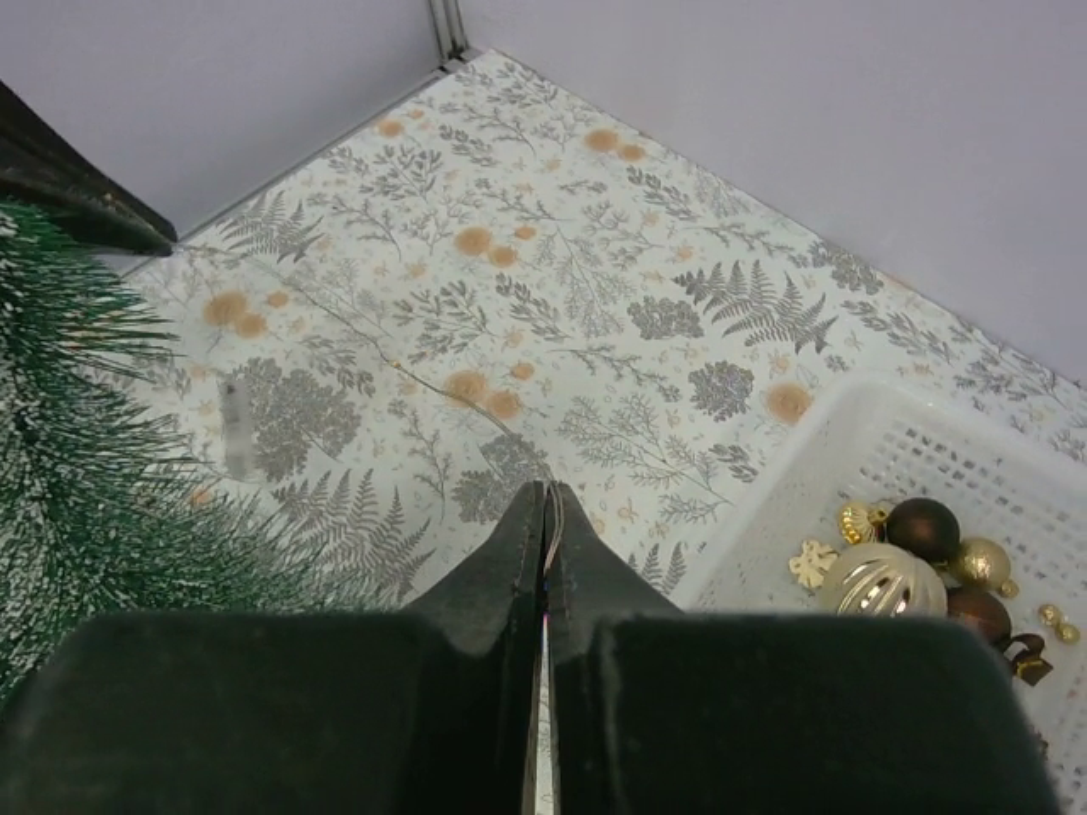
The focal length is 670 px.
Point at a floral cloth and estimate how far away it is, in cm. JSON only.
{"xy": [503, 250], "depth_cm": 69.0}
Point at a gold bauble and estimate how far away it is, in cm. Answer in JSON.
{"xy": [979, 564], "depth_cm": 46.0}
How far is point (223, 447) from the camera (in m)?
0.600
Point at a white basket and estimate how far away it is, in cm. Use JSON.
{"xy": [877, 440], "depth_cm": 49.4}
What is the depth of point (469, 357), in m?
0.627
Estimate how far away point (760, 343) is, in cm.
61.0
